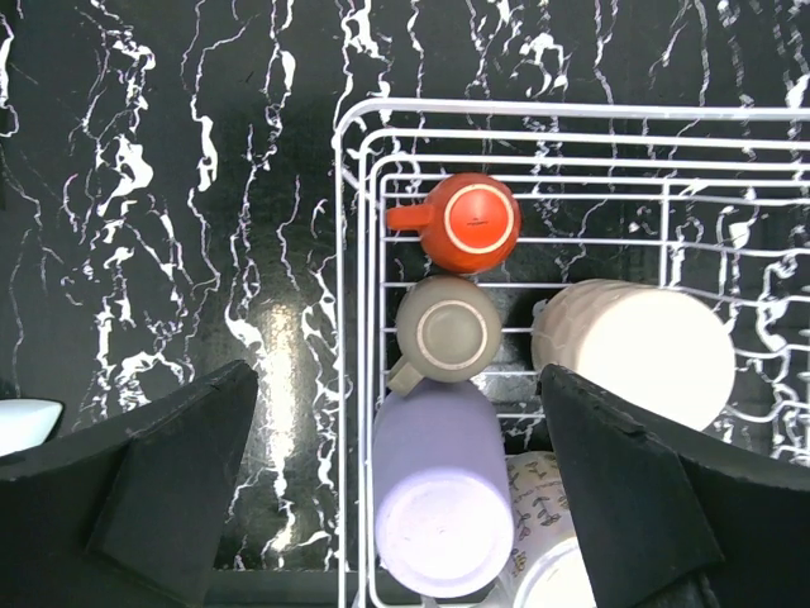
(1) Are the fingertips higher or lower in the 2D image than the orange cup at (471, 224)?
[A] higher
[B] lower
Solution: B
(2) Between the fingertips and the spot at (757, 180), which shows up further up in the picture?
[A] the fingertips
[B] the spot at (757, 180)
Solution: B
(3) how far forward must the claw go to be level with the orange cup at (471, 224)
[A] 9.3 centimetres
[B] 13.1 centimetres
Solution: B
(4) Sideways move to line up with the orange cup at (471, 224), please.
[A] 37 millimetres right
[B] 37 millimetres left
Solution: A
